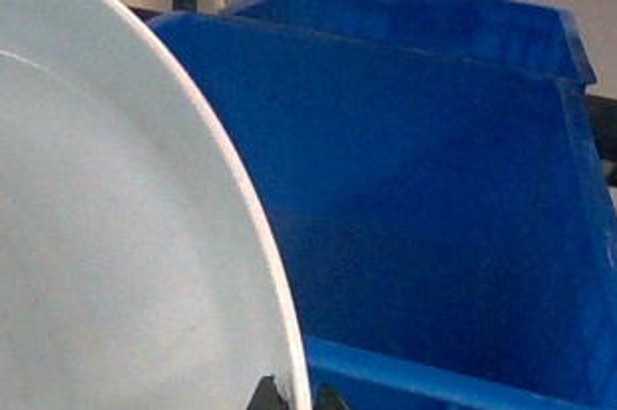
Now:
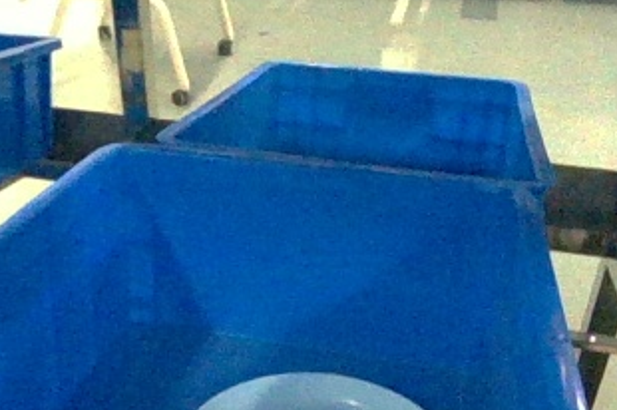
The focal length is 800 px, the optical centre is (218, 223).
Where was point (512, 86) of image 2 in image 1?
[556, 13]
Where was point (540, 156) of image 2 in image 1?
[583, 63]
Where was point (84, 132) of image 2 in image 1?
hidden
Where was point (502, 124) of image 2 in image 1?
[543, 50]
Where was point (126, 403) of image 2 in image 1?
hidden
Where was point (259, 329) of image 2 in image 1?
[297, 202]
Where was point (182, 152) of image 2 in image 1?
[241, 23]
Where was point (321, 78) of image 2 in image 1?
out of view
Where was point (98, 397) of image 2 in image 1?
hidden
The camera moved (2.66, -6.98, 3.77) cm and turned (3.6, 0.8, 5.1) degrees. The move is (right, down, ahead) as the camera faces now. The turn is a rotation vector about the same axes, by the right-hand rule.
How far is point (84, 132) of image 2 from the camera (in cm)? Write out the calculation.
In image 1: hidden, so can't triangulate
Depth by eye ≈ 119.7 cm
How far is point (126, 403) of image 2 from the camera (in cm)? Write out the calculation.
In image 1: hidden, so can't triangulate
Depth by eye ≈ 61.0 cm
